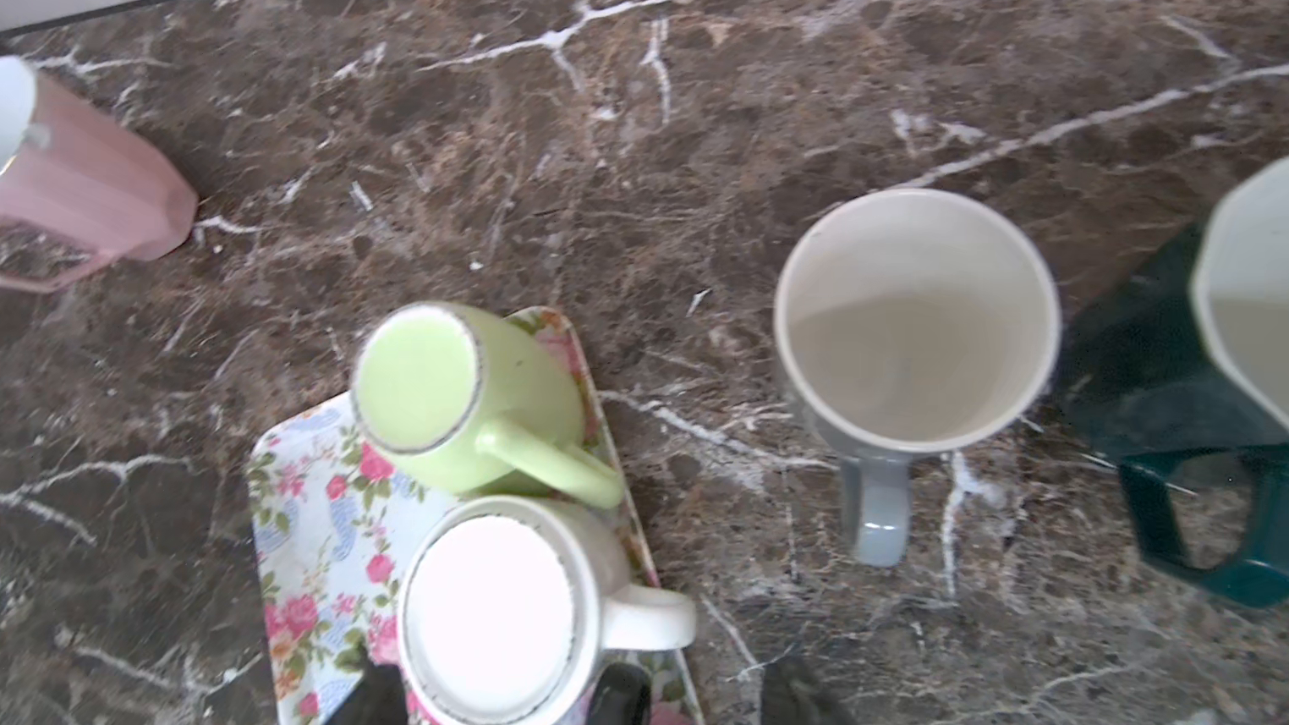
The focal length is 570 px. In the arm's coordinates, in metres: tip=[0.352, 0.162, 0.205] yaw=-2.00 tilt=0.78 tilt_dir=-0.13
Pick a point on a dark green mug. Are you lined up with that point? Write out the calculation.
Dark green mug: at (1239, 352)
Going straight down, the gripper lands at: (684, 600)
Offset right in the image ~ 0.156 m
Offset up in the image ~ 0.066 m
Image right, in the arm's axes = (cos(yaw), sin(yaw)) = (cos(-2.00), sin(-2.00)) = (-0.416, -0.909)
Image up, in the arm's axes = (-sin(yaw), cos(yaw)) = (0.909, -0.416)
Move = offset right * image right + offset up * image up = 0.156 * (-0.416, -0.909) + 0.066 * (0.909, -0.416) = (-0.005, -0.169) m
Goal = tip + move = (0.352, 0.162) + (-0.005, -0.169) = (0.347, -0.007) m
Length of the move = sqrt((-0.005)**2 + (-0.169)**2) = 0.169 m
Lined up (within 0.02 m)? 0.169 >= 0.02, so no
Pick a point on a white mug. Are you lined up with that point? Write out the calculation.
White mug: at (523, 595)
Going straight down, the gripper lands at: (684, 600)
Offset right in the image ~ -0.054 m
Offset up in the image ~ 0.004 m
Image right, in the arm's axes = (cos(yaw), sin(yaw)) = (cos(-2.00), sin(-2.00)) = (-0.416, -0.909)
Image up, in the arm's axes = (-sin(yaw), cos(yaw)) = (0.909, -0.416)
Move = offset right * image right + offset up * image up = -0.054 * (-0.416, -0.909) + 0.004 * (0.909, -0.416) = (0.026, 0.047) m
Goal = tip + move = (0.352, 0.162) + (0.026, 0.047) = (0.378, 0.209) m
Length of the move = sqrt(0.026**2 + 0.047**2) = 0.054 m
Lined up (within 0.02 m)? 0.054 >= 0.02, so no
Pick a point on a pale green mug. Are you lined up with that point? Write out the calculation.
Pale green mug: at (466, 404)
Going straight down, the gripper lands at: (684, 600)
Offset right in the image ~ -0.069 m
Offset up in the image ~ 0.067 m
Image right, in the arm's axes = (cos(yaw), sin(yaw)) = (cos(-2.00), sin(-2.00)) = (-0.416, -0.909)
Image up, in the arm's axes = (-sin(yaw), cos(yaw)) = (0.909, -0.416)
Move = offset right * image right + offset up * image up = -0.069 * (-0.416, -0.909) + 0.067 * (0.909, -0.416) = (0.090, 0.035) m
Goal = tip + move = (0.352, 0.162) + (0.090, 0.035) = (0.442, 0.197) m
Length of the move = sqrt(0.090**2 + 0.035**2) = 0.097 m
Lined up (within 0.02 m)? 0.097 >= 0.02, so no
